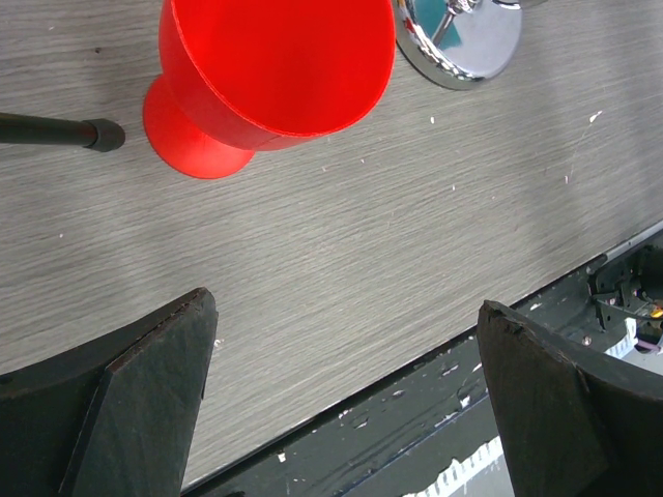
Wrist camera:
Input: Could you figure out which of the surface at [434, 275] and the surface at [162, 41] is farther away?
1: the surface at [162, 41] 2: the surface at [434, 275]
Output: 2
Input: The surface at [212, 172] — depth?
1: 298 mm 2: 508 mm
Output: 1
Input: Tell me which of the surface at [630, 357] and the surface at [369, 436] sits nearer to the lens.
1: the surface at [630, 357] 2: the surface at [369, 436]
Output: 2
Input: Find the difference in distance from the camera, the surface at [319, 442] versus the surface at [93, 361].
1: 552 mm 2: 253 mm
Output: 2
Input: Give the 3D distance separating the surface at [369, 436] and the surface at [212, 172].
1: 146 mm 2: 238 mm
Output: 2
